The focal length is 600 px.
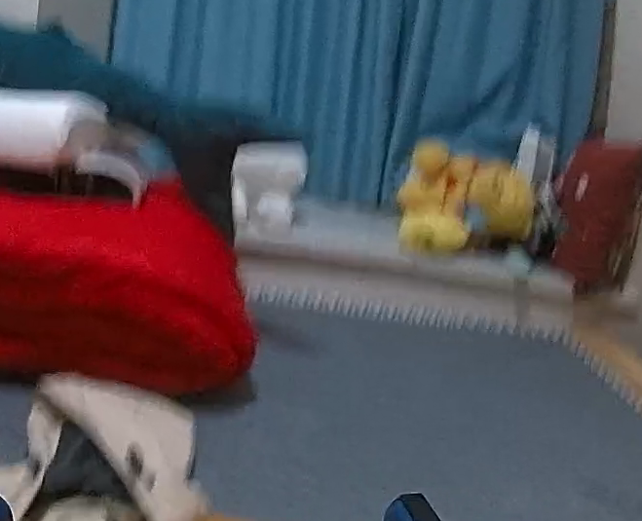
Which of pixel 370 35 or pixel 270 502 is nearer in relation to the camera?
pixel 270 502

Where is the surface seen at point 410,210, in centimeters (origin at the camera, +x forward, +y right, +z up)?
(138.9, 21.0, 11.6)

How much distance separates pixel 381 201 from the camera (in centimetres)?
193.7

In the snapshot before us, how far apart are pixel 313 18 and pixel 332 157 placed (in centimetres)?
45.3

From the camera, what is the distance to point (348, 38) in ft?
6.00

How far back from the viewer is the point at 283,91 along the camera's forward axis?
6.157 feet

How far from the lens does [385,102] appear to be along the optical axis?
74.08 inches

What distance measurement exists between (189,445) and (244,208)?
0.73 metres

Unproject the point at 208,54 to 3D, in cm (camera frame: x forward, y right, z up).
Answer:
(181.6, -33.0, 66.2)

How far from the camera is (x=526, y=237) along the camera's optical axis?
1.42 m

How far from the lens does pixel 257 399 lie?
83.7 centimetres

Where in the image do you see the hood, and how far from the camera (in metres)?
[116, 446], 0.526 metres

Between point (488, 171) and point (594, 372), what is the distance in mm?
517

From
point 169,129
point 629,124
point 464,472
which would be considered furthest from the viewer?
point 629,124

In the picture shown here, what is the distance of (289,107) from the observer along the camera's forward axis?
1.89 metres

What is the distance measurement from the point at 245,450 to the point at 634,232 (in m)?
1.10

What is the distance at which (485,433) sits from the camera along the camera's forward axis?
84.3cm

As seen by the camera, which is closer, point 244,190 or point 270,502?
point 270,502
